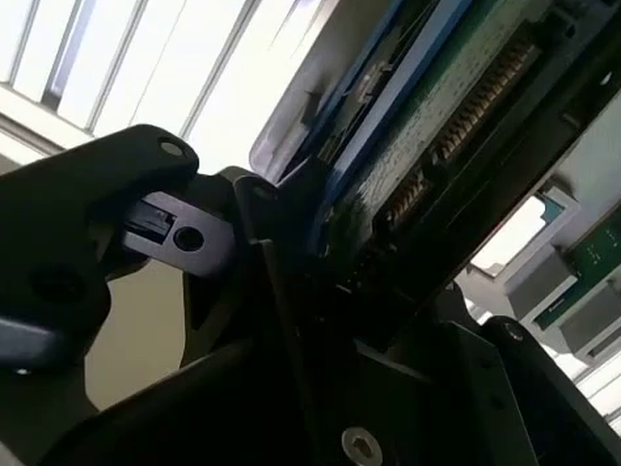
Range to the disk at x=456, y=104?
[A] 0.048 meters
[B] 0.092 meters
[B] 0.092 meters

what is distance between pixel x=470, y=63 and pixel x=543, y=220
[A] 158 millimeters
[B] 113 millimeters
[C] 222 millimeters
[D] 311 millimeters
[A] 158 millimeters

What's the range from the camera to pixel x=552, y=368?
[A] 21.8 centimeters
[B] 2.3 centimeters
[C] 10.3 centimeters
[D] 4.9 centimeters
[C] 10.3 centimeters

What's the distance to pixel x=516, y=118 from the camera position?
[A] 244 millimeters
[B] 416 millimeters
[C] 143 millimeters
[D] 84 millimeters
[D] 84 millimeters

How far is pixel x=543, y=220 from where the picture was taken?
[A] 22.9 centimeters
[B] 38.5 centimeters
[A] 22.9 centimeters

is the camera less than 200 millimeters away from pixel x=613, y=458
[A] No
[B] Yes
[B] Yes

